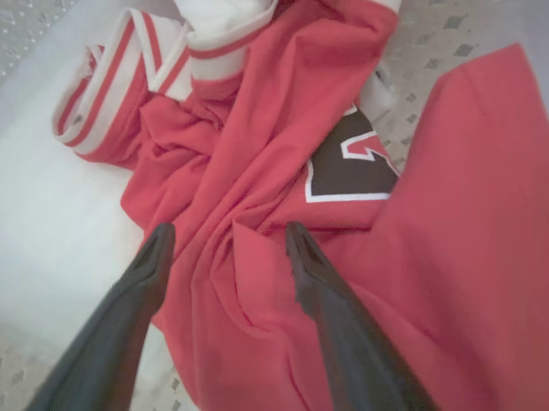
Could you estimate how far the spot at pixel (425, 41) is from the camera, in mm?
It's roughly 143 millimetres from the lens.
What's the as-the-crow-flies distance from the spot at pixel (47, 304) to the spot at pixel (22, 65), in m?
I get 0.130 metres.
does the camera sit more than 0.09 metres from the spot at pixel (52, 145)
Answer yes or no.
yes
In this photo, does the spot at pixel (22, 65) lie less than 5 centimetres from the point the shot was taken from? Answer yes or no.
no
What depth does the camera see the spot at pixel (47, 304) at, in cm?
I'd estimate 14.4 centimetres.
